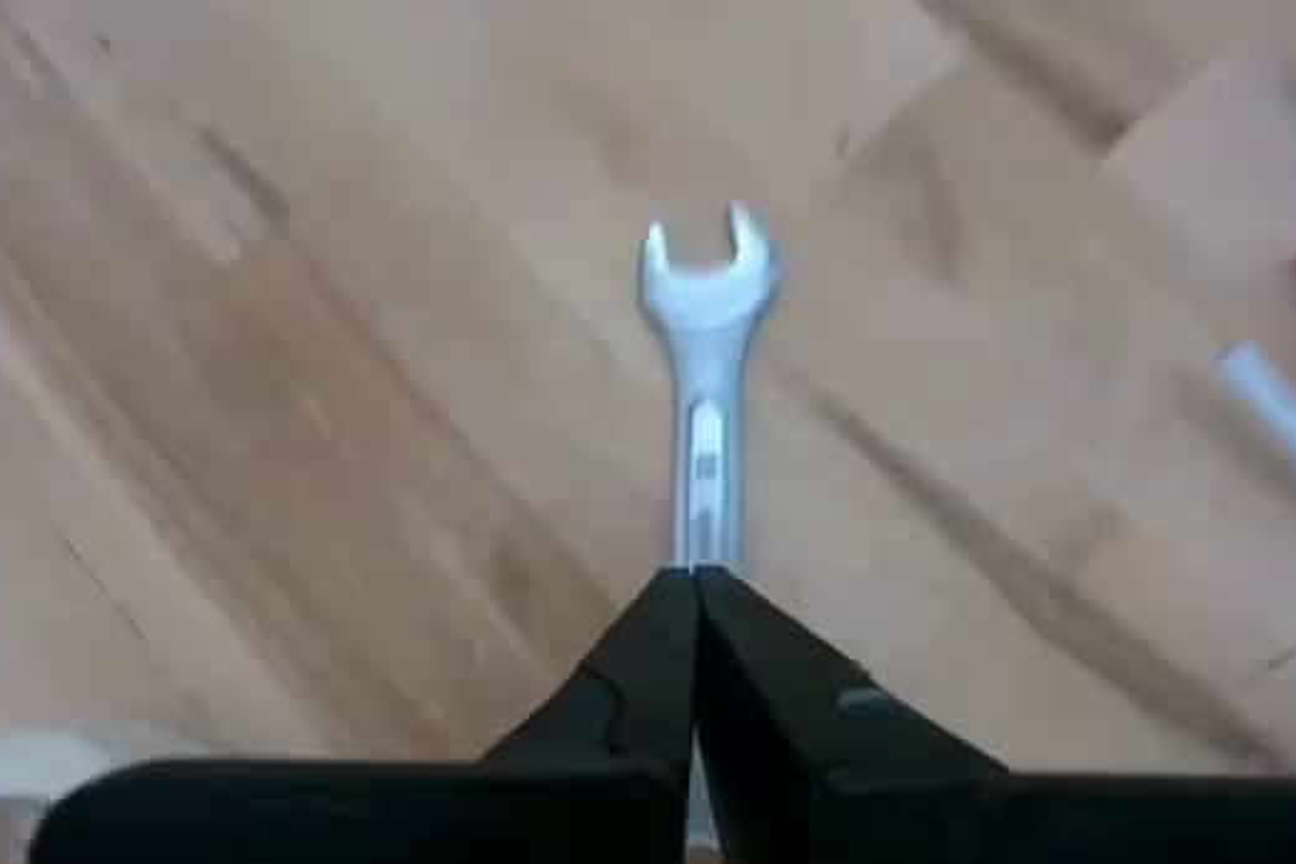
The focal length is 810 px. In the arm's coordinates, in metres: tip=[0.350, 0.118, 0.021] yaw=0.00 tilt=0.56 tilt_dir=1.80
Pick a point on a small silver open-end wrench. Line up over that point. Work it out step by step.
Small silver open-end wrench: pixel (705, 303)
Where the gripper would land: (697, 593)
Offset right in the image ≈ 0.002 m
Offset up in the image ≈ 0.051 m
Image right, in the arm's axes = (cos(yaw), sin(yaw)) = (cos(0.00), sin(0.00)) = (1.000, 0.000)
Image up, in the arm's axes = (-sin(yaw), cos(yaw)) = (0.000, 1.000)
Move = offset right * image right + offset up * image up = 0.002 * (1.000, 0.000) + 0.051 * (0.000, 1.000) = (0.002, 0.051) m
Goal = tip + move = (0.350, 0.118) + (0.002, 0.051) = (0.352, 0.169) m
Length of the move = sqrt(0.002^2 + 0.051^2) = 0.051 m
Lined up to begin with (within 0.02 m)? 0.051 >= 0.02, so no
